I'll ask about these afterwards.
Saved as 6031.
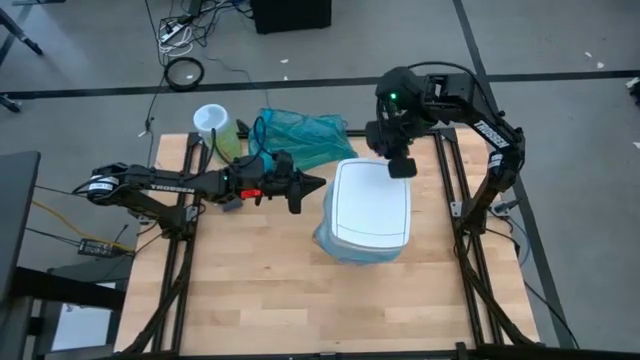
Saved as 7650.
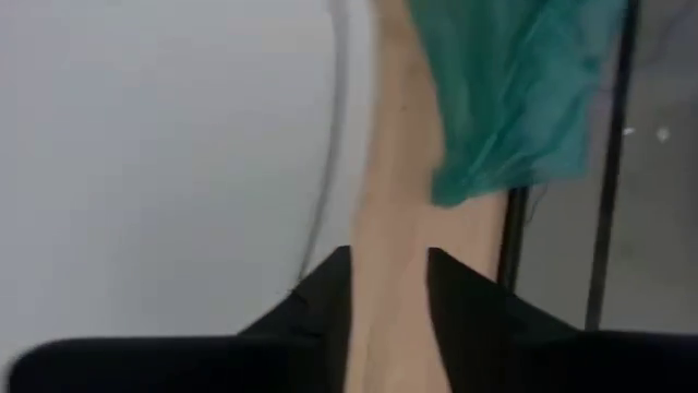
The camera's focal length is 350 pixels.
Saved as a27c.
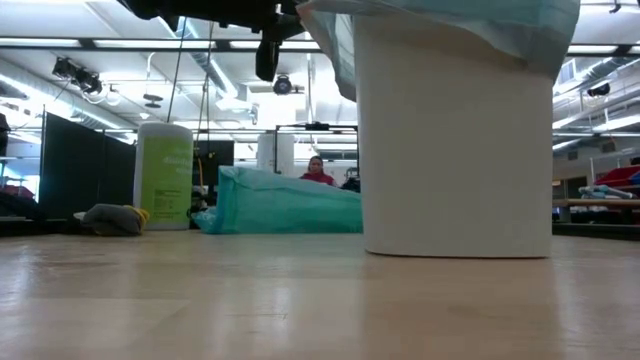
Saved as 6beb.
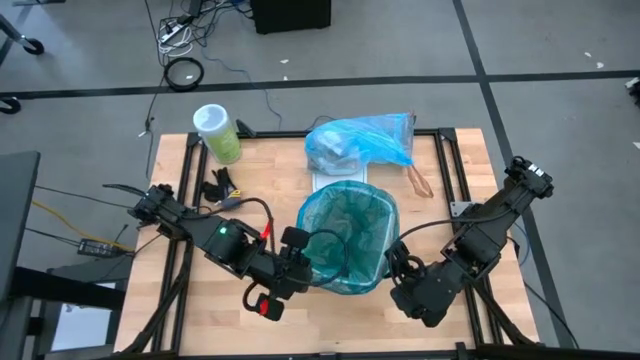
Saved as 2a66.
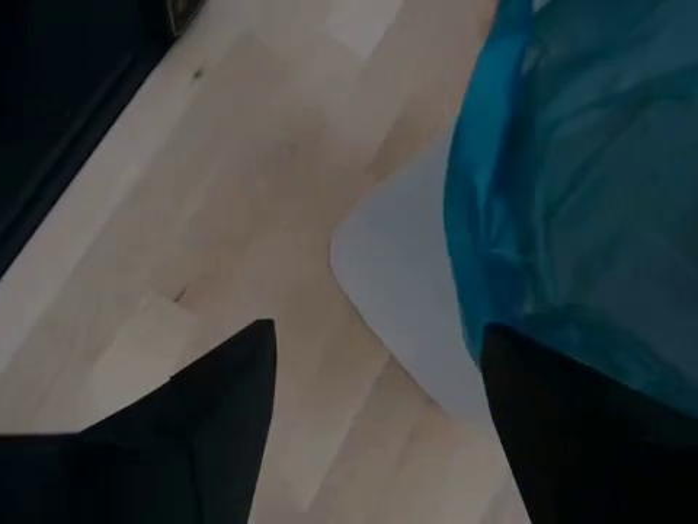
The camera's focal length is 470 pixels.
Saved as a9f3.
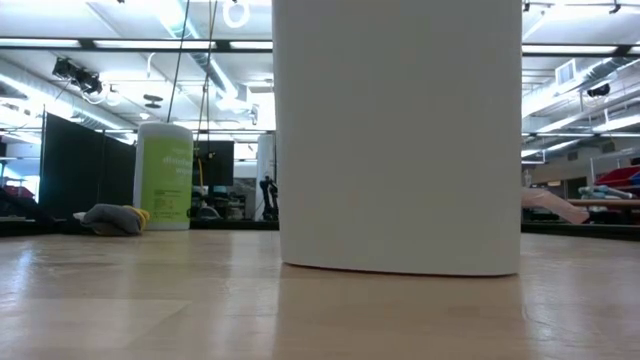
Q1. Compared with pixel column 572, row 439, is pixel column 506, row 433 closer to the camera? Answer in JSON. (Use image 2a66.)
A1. {"result": false}

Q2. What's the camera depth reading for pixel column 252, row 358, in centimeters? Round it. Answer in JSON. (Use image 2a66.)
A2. {"result_cm": 9}

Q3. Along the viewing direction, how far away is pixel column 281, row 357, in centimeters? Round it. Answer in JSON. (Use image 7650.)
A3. {"result_cm": 4}

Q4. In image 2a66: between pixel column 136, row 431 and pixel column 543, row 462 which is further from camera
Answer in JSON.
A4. {"result": "pixel column 543, row 462"}

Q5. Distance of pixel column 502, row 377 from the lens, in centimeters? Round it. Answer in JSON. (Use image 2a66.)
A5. {"result_cm": 9}

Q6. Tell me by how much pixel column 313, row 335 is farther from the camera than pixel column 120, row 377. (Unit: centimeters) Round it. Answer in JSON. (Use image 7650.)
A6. {"result_cm": 2}

